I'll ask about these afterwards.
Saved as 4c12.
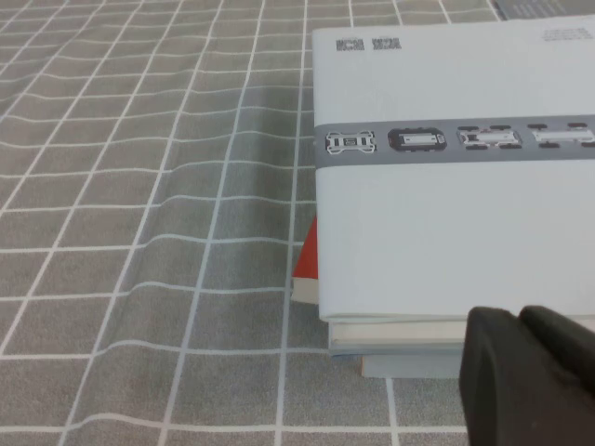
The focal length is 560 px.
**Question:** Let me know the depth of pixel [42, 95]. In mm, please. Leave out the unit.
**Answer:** 498

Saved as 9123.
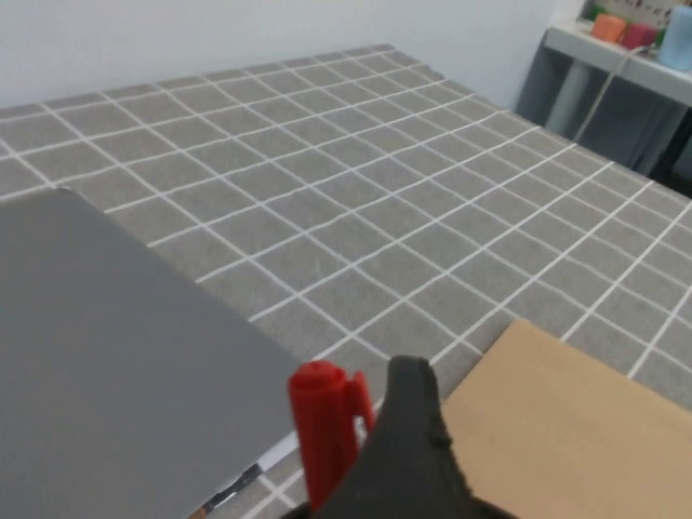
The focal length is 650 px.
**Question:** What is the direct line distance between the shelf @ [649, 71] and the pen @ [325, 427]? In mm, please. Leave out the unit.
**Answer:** 1047

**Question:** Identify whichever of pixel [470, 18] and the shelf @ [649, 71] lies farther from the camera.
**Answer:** shelf @ [649, 71]

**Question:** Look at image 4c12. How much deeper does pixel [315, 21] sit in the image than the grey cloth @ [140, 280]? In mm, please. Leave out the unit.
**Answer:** 282

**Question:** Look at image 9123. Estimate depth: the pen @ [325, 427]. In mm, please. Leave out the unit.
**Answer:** 125

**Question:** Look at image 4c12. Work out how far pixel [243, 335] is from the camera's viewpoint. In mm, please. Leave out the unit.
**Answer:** 275

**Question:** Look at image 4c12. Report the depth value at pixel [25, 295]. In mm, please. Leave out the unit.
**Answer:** 309

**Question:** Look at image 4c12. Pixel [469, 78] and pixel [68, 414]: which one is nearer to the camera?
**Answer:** pixel [68, 414]

